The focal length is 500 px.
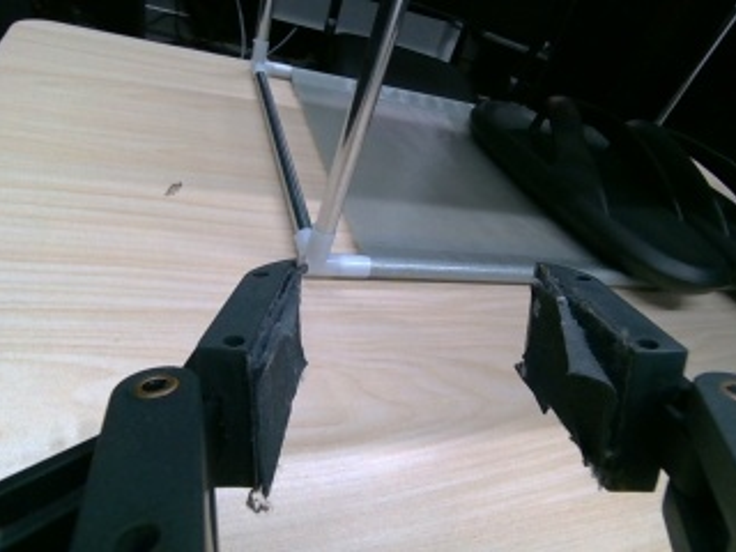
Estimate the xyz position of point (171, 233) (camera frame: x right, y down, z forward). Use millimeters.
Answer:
(-97, -21, 247)

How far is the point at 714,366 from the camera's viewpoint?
30.0 cm

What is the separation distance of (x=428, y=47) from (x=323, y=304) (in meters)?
1.790

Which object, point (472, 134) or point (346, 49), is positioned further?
point (346, 49)

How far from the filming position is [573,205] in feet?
1.128

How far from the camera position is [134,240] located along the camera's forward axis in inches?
9.28

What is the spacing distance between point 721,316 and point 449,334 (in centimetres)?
23.2

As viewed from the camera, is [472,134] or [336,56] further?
[336,56]

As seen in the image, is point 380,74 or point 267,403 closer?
point 267,403

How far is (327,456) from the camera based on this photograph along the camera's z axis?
18.2cm

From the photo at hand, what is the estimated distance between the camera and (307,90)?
0.418 m

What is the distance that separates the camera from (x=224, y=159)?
1.018 ft

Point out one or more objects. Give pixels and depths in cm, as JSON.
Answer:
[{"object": "rack post", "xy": [350, 148], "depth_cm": 20.8}]

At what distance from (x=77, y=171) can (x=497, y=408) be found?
24.3 cm

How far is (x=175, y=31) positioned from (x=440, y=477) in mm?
2315

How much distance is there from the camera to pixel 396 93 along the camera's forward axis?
0.464 m

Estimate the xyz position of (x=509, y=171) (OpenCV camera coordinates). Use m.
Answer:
(0.114, -0.084, 0.402)

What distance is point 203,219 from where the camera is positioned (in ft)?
0.859
